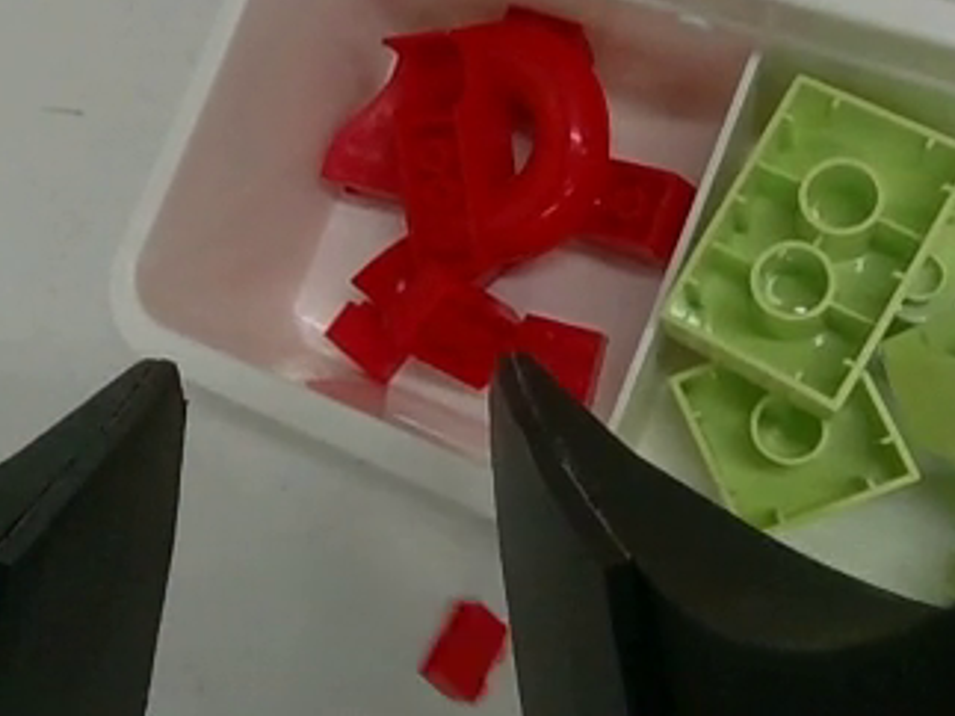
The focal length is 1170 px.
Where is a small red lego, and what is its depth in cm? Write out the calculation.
Position in the image: (471, 643)
Edge pixels: (446, 692), (487, 610)
Span in the image = √((487 − 446)² + (692 − 610)²) = 92 px
Actual span ≈ 1.9 cm
Depth = focal length × actual span / span in the image = 1170 × 1.9 / 92 = 24.2 cm
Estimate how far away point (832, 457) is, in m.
0.20
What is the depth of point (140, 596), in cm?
12.5
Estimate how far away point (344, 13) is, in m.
0.24
